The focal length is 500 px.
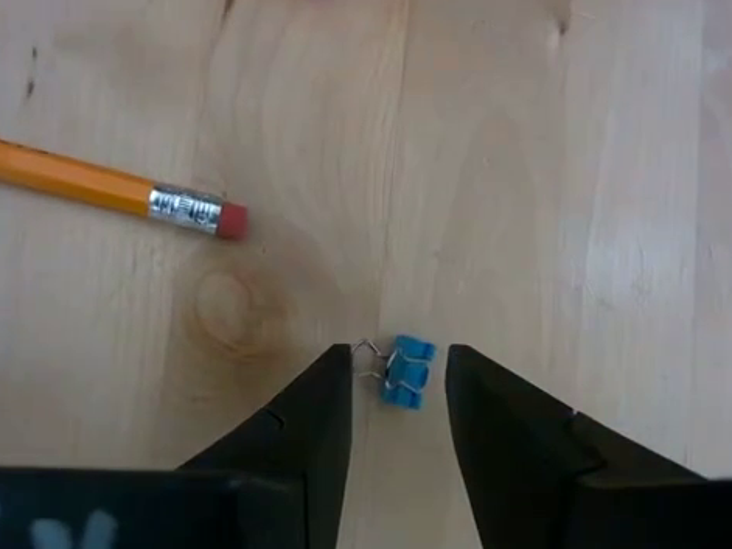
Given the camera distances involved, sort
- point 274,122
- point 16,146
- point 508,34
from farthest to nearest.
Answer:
point 508,34 > point 274,122 > point 16,146

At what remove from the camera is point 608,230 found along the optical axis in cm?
14.3

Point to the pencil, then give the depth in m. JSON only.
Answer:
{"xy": [41, 167], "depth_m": 0.093}

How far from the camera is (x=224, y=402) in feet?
0.343

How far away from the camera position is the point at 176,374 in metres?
0.102

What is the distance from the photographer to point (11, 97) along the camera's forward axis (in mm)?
97

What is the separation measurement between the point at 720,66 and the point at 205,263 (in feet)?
0.554

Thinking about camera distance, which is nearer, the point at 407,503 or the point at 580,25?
the point at 407,503

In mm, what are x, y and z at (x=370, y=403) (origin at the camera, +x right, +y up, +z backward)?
(1, -30, -115)

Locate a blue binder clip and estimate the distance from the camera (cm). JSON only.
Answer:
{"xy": [404, 370], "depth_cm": 11.5}

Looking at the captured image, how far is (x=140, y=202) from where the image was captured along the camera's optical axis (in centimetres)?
9.8

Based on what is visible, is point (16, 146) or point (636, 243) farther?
point (636, 243)

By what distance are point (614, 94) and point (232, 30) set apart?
0.108 metres

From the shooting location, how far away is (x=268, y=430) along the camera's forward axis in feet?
0.219

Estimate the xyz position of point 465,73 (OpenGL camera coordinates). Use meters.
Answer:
(0.026, 0.052, -0.133)

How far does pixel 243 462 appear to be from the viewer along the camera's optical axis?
0.190 feet

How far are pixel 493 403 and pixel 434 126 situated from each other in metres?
0.076

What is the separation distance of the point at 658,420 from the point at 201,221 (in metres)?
0.131

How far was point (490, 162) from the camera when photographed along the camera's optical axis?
132 mm
